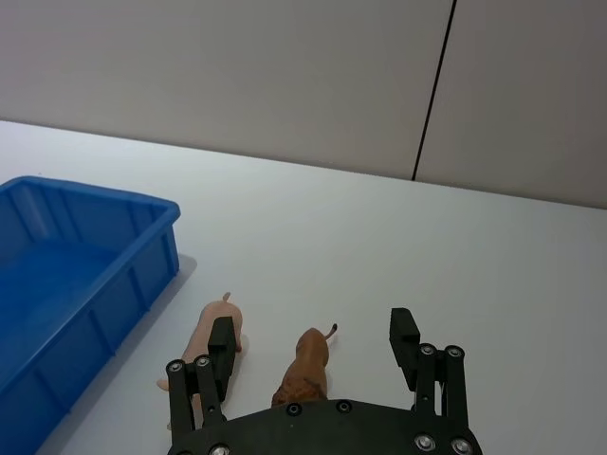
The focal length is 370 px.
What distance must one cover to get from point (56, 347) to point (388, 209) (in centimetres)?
37.3

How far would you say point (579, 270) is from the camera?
1.291ft

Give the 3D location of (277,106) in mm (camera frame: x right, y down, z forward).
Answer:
(-35, -171, 525)

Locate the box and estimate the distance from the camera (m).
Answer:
[95, 195], 0.346 m

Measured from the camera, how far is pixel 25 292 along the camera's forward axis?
33.7 cm

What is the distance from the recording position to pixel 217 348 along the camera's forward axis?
6.10 inches

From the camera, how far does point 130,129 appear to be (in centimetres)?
60.5

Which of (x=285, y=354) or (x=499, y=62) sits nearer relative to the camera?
(x=285, y=354)

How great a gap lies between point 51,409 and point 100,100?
1.647 feet

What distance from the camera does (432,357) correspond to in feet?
0.48

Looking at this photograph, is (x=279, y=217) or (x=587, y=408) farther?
(x=279, y=217)

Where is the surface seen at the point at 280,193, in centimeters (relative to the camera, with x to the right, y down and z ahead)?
(-2.9, -4.5, 49.3)

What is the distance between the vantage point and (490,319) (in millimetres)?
338

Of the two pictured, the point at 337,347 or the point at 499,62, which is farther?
the point at 499,62

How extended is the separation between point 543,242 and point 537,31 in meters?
0.23

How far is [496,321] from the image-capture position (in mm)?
336

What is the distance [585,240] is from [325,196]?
1.025 feet

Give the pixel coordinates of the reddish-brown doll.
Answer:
(305,365)

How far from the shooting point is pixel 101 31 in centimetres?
52.5

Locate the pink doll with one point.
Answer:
[197,352]
